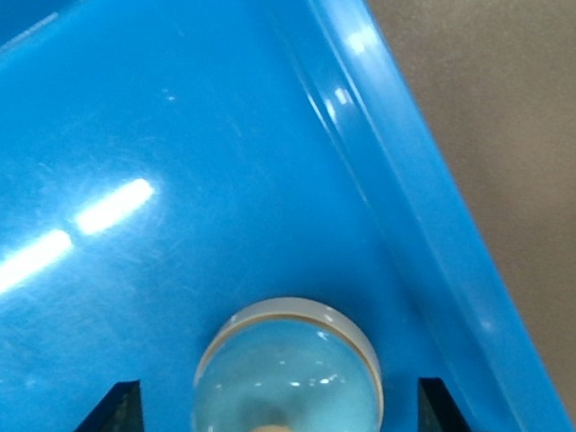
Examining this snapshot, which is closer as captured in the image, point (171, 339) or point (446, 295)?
point (446, 295)

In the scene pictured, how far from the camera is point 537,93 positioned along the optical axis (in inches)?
5.81

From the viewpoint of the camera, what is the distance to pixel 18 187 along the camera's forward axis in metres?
0.172

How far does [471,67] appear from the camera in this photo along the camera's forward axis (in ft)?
0.489

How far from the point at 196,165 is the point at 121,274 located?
4.9 centimetres

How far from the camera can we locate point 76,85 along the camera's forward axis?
0.163 metres

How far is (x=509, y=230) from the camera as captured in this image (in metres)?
0.155

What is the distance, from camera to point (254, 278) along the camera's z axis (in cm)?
16.5

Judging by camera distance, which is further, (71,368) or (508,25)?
(71,368)

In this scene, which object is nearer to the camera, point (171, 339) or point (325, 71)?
point (325, 71)

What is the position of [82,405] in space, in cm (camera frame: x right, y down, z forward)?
(-7.8, 7.2, 18.3)

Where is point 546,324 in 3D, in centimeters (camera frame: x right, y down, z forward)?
(8.9, 3.7, 15.8)

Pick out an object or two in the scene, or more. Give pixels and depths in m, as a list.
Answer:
- bell (285, 398): 0.129 m
- tray (431, 227): 0.127 m

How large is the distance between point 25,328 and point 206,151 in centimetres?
9.8

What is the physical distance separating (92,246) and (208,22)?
0.087 m

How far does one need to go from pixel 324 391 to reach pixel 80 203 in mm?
106

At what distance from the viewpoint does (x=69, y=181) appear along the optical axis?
169 mm

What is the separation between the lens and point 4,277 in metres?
0.178
